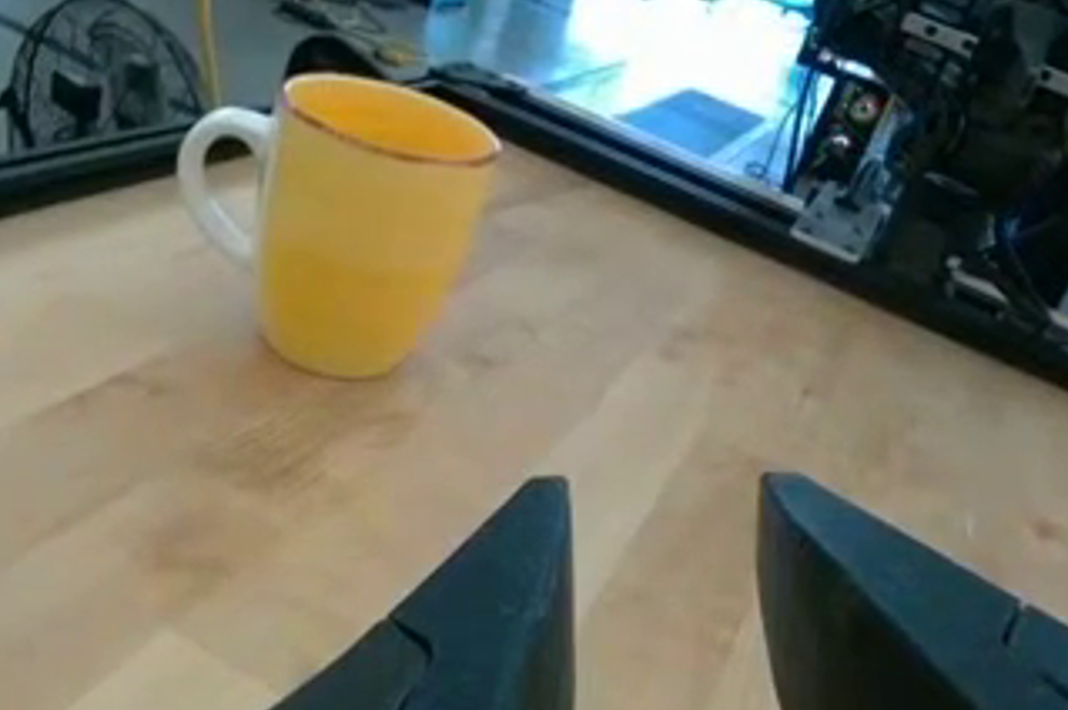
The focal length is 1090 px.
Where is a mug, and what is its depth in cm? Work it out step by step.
Pixel: (356, 219)
Edges: (178, 163), (461, 267)
Span in the image = sqrt((461 - 178)^2 + (267 - 163)^2) = 302 px
Real span ≈ 12.0 cm
Distance from the camera = focal length * real span / span in the image = 1090 * 12.0 / 302 = 43.3 cm
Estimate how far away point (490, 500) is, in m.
0.398
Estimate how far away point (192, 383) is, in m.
0.403
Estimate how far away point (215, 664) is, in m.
0.290
